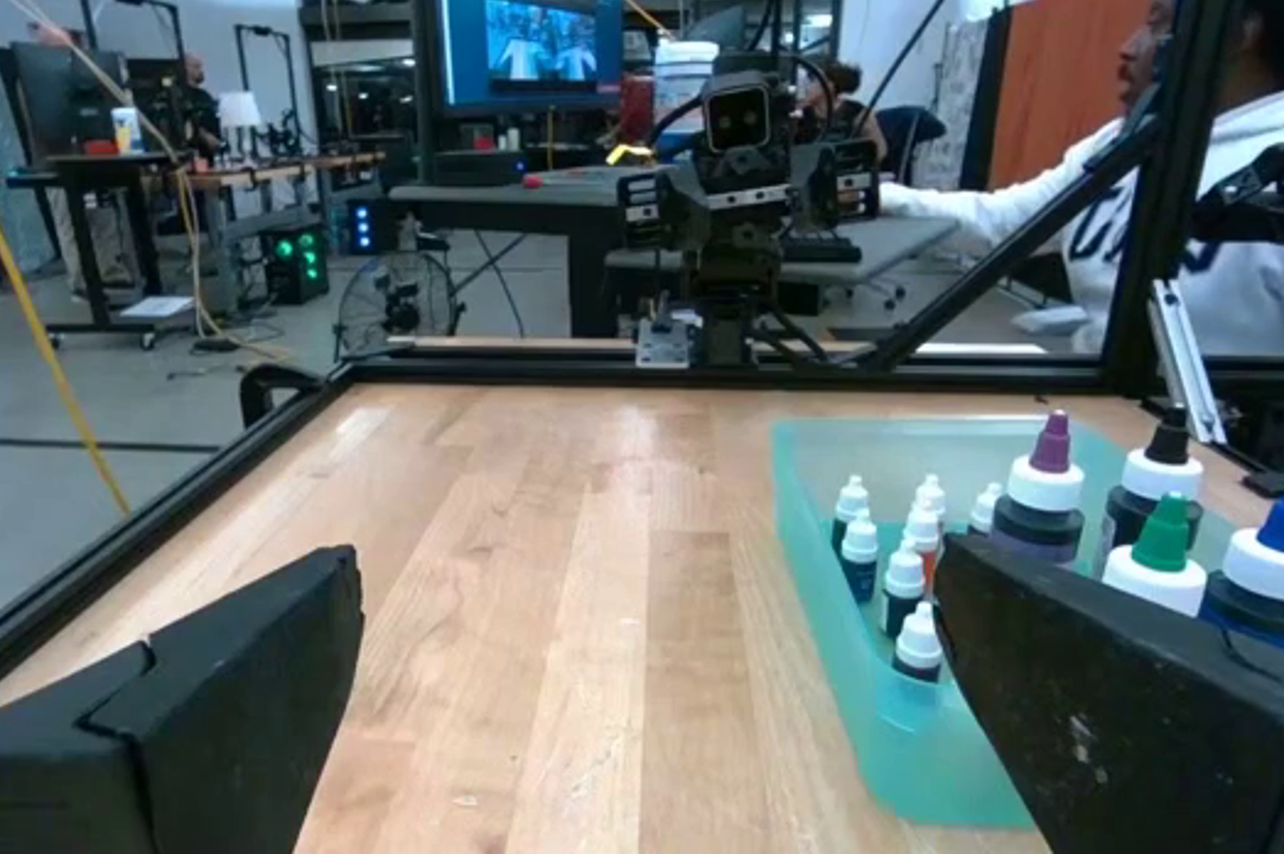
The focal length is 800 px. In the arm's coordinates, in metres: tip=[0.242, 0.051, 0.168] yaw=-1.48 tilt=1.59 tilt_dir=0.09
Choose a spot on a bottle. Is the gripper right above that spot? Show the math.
Bottle: at (1268, 587)
Spot straight below the gripper: below the image
Gap right in the image ≈ 0.222 m
Gap up in the image ≈ 0.137 m
Image right, in the arm's axes = (cos(yaw), sin(yaw)) = (cos(-1.48), sin(-1.48)) = (0.091, -0.996)
Image up, in the arm's axes = (-sin(yaw), cos(yaw)) = (0.996, 0.091)
Move = gap right × image right + gap up × image up = 0.222 × (0.091, -0.996) + 0.137 × (0.996, 0.091) = (0.157, -0.209) m
Goal = tip + move = (0.242, 0.051) + (0.157, -0.209) = (0.399, -0.158) m
Distance to move = √(0.157² + (-0.209)²) = 0.261 m
Lined up (within 0.02 m)? 0.261 ≥ 0.02, so no
